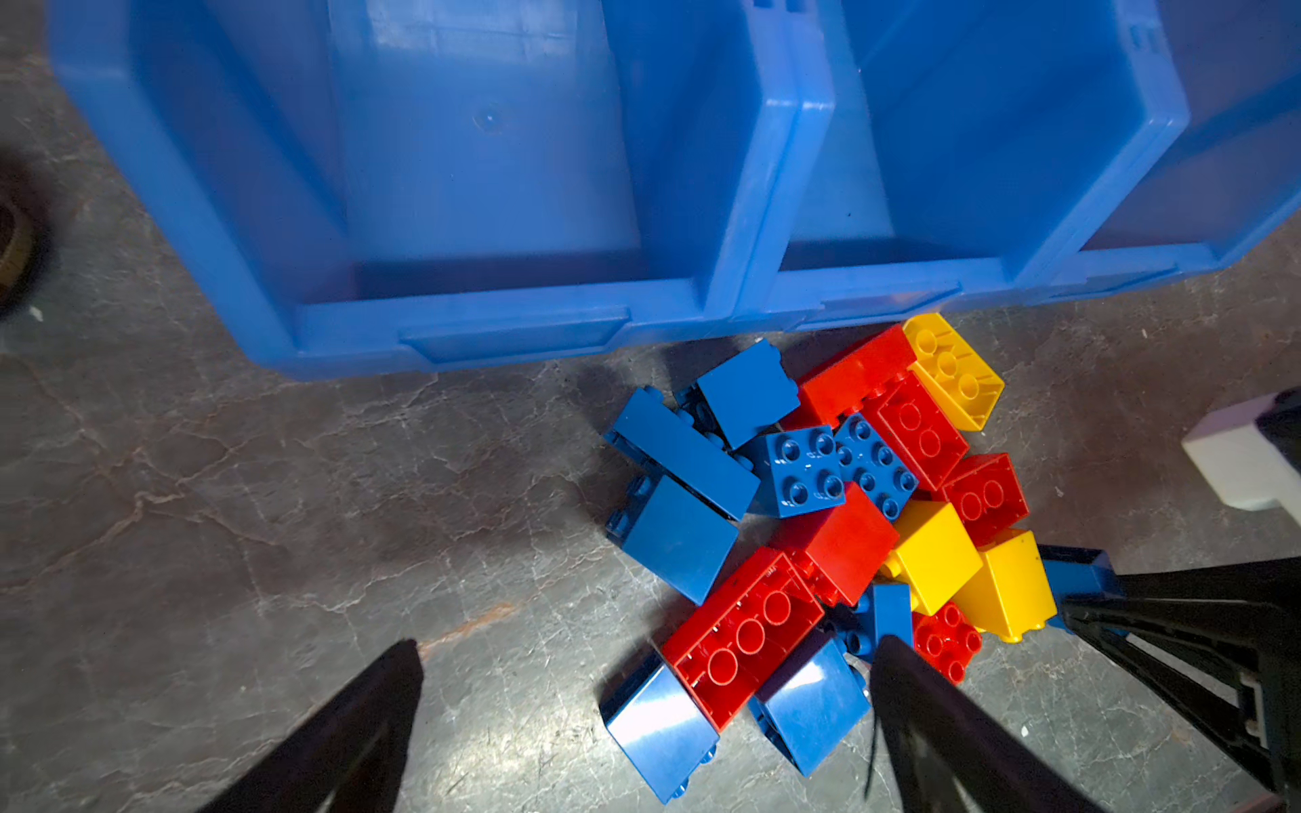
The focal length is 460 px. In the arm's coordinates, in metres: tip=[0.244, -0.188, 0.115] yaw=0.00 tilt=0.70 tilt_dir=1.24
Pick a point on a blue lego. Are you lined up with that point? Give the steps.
Blue lego: at (671, 532)
Spot straight below the gripper: (581, 573)
Offset right in the image ≈ 0.031 m
Offset up in the image ≈ 0.018 m
Image right, in the arm's axes = (cos(yaw), sin(yaw)) = (cos(0.00), sin(0.00)) = (1.000, 0.000)
Image up, in the arm's axes = (-sin(yaw), cos(yaw)) = (0.000, 1.000)
Move = offset right × image right + offset up × image up = 0.031 × (1.000, 0.000) + 0.018 × (0.000, 1.000) = (0.031, 0.018) m
Goal = tip + move = (0.244, -0.188) + (0.031, 0.018) = (0.275, -0.170) m
Distance to move = √(0.031² + 0.018²) = 0.036 m
Lined up (within 0.02 m)? 0.036 ≥ 0.02, so no
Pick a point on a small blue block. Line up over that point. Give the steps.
Small blue block: at (797, 464)
Spot straight below the gripper: (581, 573)
Offset right in the image ≈ 0.083 m
Offset up in the image ≈ 0.042 m
Image right, in the arm's axes = (cos(yaw), sin(yaw)) = (cos(0.00), sin(0.00)) = (1.000, 0.000)
Image up, in the arm's axes = (-sin(yaw), cos(yaw)) = (0.000, 1.000)
Move = offset right × image right + offset up × image up = 0.083 × (1.000, 0.000) + 0.042 × (0.000, 1.000) = (0.083, 0.042) m
Goal = tip + move = (0.244, -0.188) + (0.083, 0.042) = (0.327, -0.146) m
Distance to move = √(0.083² + 0.042²) = 0.093 m
Already lined up (within 0.02 m)? 0.093 ≥ 0.02, so no
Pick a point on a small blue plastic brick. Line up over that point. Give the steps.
Small blue plastic brick: at (657, 723)
Spot straight below the gripper: (581, 573)
Offset right in the image ≈ 0.029 m
Offset up in the image ≈ -0.052 m
Image right, in the arm's axes = (cos(yaw), sin(yaw)) = (cos(0.00), sin(0.00)) = (1.000, 0.000)
Image up, in the arm's axes = (-sin(yaw), cos(yaw)) = (0.000, 1.000)
Move = offset right × image right + offset up × image up = 0.029 × (1.000, 0.000) + (-0.052) × (0.000, 1.000) = (0.029, -0.052) m
Goal = tip + move = (0.244, -0.188) + (0.029, -0.052) = (0.273, -0.240) m
Distance to move = √(0.029² + (-0.052)²) = 0.060 m
Already lined up (within 0.02 m)? 0.060 ≥ 0.02, so no
